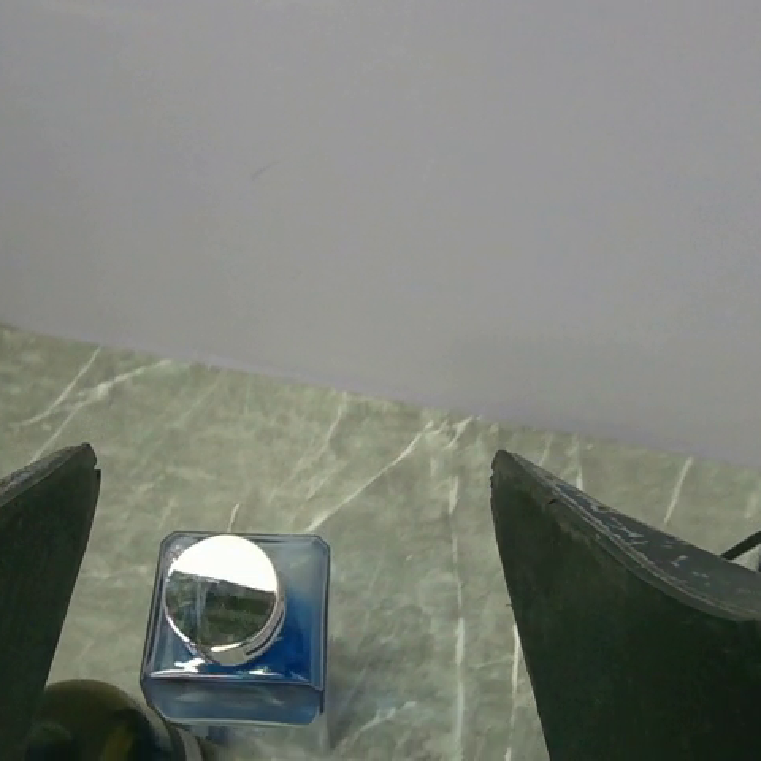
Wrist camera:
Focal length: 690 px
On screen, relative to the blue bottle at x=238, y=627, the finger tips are higher.
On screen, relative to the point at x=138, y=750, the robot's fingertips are higher.
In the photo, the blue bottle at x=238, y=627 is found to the left of the gripper.
